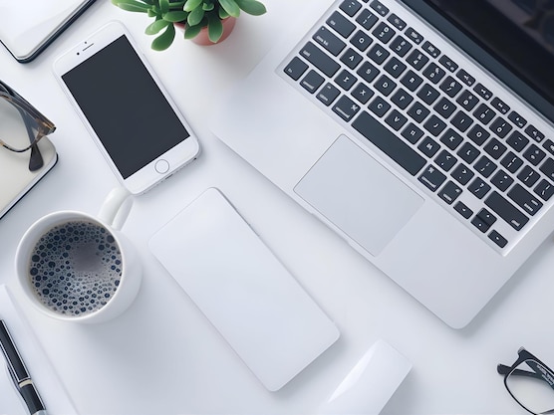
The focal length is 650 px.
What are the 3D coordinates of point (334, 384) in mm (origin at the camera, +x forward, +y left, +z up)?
(767, -67, -208)

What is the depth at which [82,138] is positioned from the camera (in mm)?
806

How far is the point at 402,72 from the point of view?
0.74m

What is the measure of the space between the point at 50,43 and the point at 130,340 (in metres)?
0.38

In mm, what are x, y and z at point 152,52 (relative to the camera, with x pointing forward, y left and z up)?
(805, 152, 191)

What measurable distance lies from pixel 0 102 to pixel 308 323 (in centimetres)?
46

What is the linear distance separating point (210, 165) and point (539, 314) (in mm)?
427

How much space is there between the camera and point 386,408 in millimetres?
763

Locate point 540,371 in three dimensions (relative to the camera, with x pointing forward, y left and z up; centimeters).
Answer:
(75, -30, -19)

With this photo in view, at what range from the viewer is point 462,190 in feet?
2.40

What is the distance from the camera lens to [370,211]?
0.76 meters

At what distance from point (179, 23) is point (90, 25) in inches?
5.8

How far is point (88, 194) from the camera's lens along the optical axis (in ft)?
2.63

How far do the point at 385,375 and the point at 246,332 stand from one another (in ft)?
0.54

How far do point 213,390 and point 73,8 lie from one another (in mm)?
493

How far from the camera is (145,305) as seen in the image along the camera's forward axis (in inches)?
30.8

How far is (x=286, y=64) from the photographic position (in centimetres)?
76

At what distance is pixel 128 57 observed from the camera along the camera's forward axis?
2.61 ft
